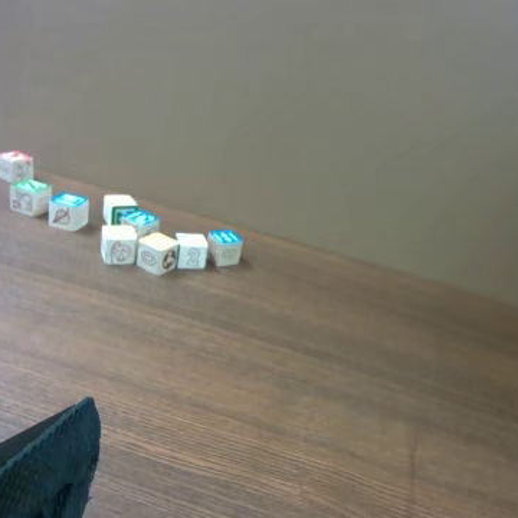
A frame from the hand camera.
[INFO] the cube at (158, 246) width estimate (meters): 0.037
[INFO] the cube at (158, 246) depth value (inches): 18.6
